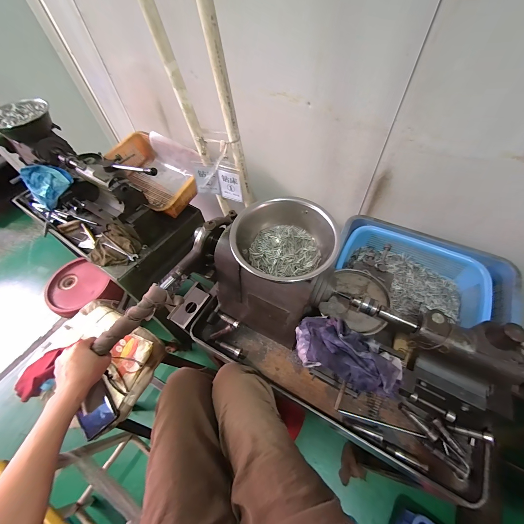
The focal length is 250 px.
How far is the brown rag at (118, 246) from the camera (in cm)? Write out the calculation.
Opposite edges: (89, 252), (140, 252)
True span ~ 16.9 cm
Span in pixels = 140 - 89 = 51 px
Distance from the camera = focal length * true span / span in pixels = 250 * 16.9 / 51 = 82.8 cm
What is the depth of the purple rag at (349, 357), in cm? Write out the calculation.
Opposite edges: (295, 330), (401, 381)
True span ~ 20.3 cm
Span in pixels = sqrt((401 - 295)**2 + (381 - 330)**2) = 118 px
Distance from the camera = focal length * true span / span in pixels = 250 * 20.3 / 118 = 43.0 cm
